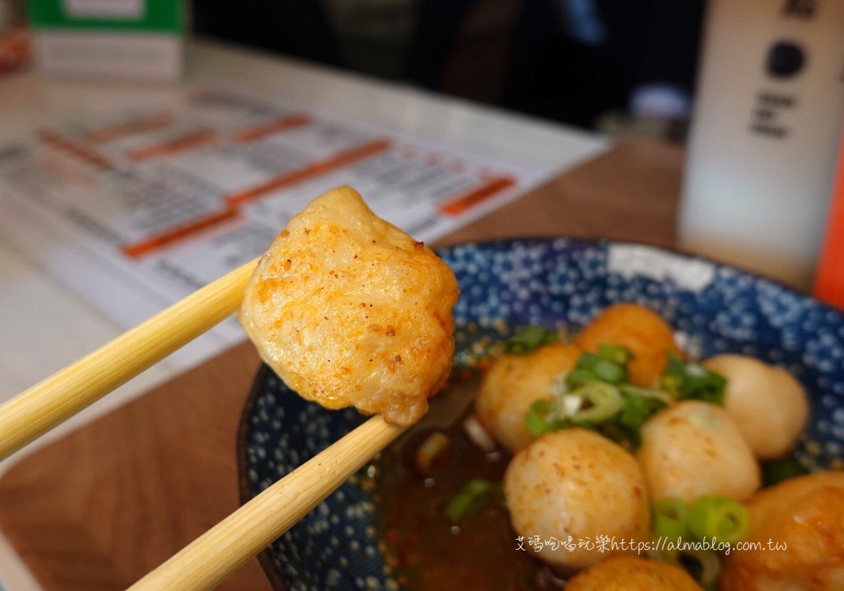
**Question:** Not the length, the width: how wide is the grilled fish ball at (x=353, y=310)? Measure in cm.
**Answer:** It's about 4 centimetres across.

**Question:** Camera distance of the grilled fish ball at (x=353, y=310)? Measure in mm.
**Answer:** The camera is 138 millimetres from the grilled fish ball at (x=353, y=310).

